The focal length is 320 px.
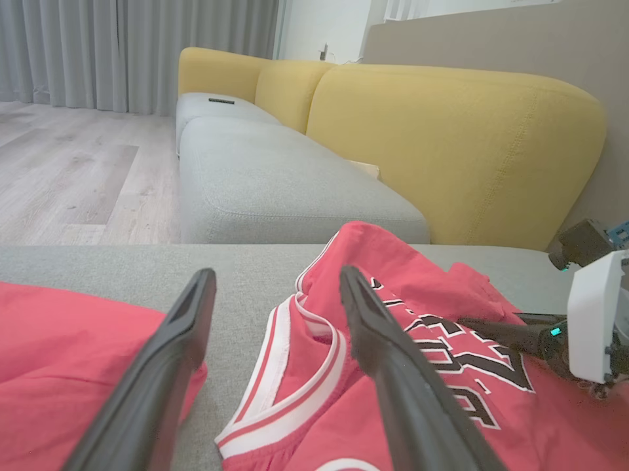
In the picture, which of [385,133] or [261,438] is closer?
[261,438]

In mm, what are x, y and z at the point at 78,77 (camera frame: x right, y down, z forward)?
(-2223, -1509, 2780)

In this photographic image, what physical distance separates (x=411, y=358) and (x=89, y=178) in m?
1.771

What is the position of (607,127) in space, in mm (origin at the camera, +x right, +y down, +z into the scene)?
(680, -251, 806)

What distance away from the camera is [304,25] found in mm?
2555

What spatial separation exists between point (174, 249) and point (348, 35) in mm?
1951

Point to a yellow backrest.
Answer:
[458,138]

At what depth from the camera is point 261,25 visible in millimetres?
3225

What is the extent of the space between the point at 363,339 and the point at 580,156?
0.912 m

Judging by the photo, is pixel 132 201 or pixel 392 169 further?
pixel 132 201

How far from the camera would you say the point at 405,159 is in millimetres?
971

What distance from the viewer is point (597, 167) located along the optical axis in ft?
2.704

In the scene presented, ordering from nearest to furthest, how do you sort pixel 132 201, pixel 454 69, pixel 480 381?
pixel 480 381, pixel 454 69, pixel 132 201

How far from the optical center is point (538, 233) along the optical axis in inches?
33.27

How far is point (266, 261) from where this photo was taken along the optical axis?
0.386 metres

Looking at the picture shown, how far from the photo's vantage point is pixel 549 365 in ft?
0.864

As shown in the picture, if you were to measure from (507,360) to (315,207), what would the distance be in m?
0.470

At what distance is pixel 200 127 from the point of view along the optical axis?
120.9cm
